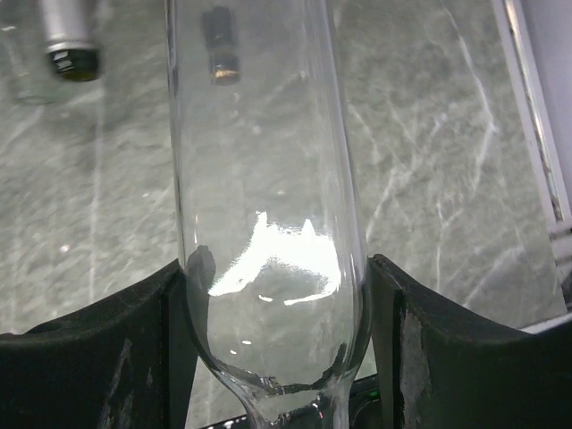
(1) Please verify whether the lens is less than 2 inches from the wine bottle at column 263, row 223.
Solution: no
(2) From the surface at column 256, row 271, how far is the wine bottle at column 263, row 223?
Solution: ~0.6 inches
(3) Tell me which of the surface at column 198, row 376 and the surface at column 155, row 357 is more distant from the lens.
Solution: the surface at column 198, row 376
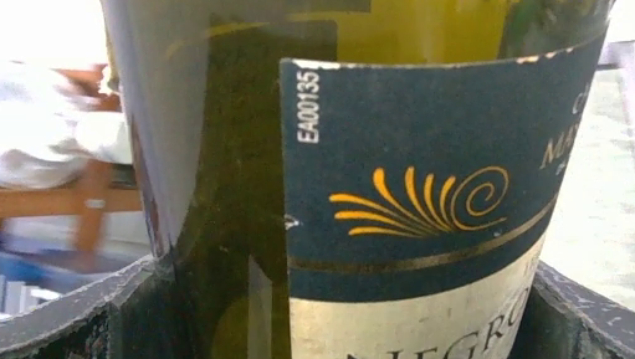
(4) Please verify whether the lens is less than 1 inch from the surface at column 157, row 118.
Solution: no
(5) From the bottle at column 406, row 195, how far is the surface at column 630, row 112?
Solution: ~25.1 inches
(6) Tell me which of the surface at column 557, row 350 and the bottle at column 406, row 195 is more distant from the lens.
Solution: the surface at column 557, row 350
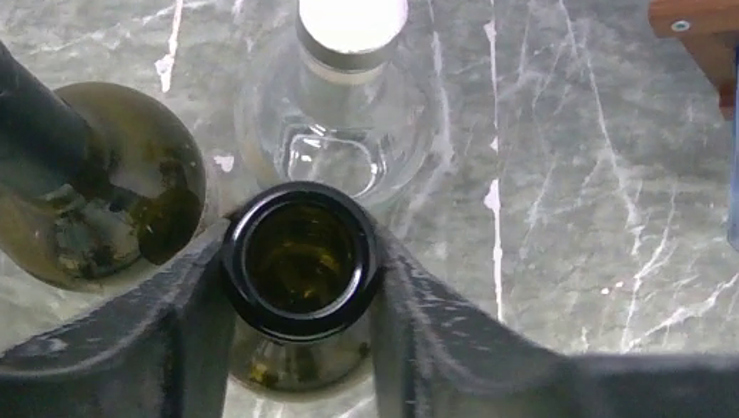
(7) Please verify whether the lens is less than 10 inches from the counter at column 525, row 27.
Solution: no
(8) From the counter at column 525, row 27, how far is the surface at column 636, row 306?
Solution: ~8.0 inches
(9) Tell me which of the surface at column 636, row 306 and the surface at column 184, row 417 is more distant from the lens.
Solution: the surface at column 636, row 306
